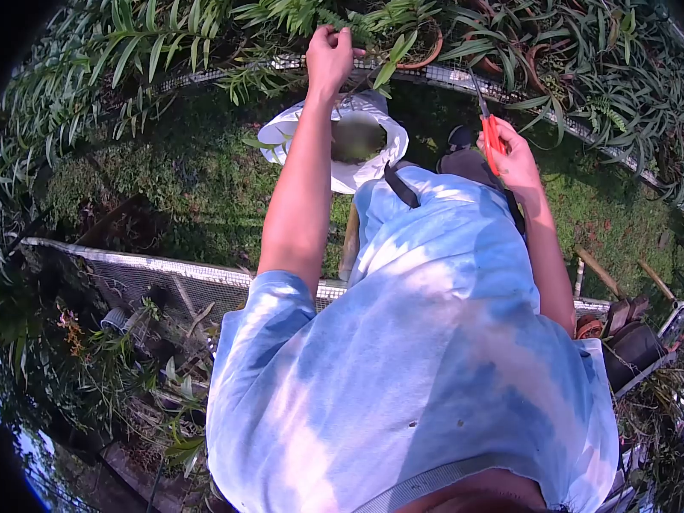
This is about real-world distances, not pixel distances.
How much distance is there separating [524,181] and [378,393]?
36.1cm

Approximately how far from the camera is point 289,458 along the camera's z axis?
147 millimetres

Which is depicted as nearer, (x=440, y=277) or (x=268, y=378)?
(x=268, y=378)

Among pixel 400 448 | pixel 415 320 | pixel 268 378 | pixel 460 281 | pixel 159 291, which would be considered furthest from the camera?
pixel 159 291

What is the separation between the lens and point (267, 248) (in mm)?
331

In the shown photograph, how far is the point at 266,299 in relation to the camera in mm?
269

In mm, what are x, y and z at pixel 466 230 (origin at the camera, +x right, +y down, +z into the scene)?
(156, -34, 304)

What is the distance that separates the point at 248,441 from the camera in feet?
0.506

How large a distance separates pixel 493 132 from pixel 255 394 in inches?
18.43

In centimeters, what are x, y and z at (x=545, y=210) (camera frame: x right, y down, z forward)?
(30.8, -7.4, 31.1)

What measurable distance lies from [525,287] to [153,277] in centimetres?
112.5

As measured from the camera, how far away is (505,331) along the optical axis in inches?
7.48

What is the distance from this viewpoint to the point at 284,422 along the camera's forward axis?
0.552 ft

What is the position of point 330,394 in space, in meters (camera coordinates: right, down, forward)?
(-0.011, 0.103, 0.179)

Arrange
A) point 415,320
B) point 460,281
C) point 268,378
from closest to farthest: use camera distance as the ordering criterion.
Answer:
point 268,378
point 415,320
point 460,281

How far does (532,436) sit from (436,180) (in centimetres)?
42.1

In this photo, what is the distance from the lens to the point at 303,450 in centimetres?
15.0

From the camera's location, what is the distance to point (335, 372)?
195mm

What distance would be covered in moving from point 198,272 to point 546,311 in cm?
92.8

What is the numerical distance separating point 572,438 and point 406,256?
0.878 ft

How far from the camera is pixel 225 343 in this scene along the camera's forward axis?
0.277 meters

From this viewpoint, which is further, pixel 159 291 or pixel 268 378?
pixel 159 291
